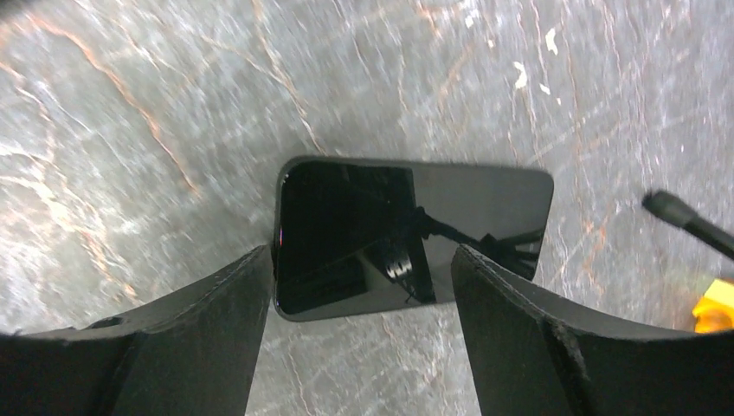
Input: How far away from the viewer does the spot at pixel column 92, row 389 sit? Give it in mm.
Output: 55 millimeters.
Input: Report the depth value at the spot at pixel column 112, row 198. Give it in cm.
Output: 12.5 centimeters.
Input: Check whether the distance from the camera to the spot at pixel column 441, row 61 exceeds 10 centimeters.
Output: Yes.
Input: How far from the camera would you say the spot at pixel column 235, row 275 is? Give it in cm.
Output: 10.9 centimeters.
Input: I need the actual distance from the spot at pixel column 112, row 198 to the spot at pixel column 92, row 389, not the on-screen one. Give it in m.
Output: 0.088 meters.
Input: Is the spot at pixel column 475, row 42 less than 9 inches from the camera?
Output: Yes.
